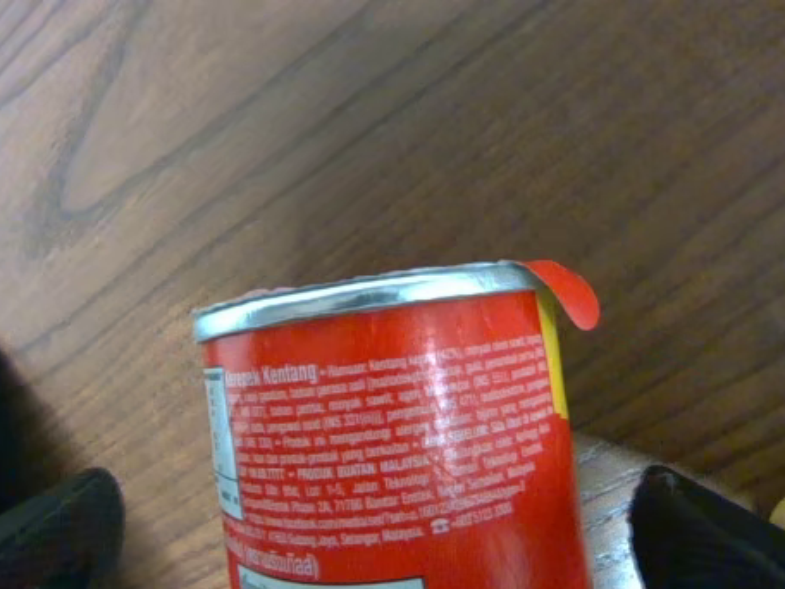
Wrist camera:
the red can in-plane end effector correction: 0.3 centimetres right, 2.9 centimetres up
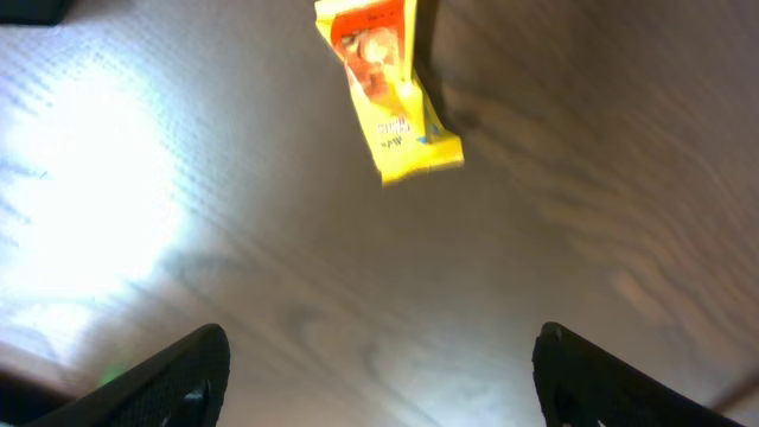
the yellow pack in-plane end effector correction: 0.7 centimetres left, 7.6 centimetres up
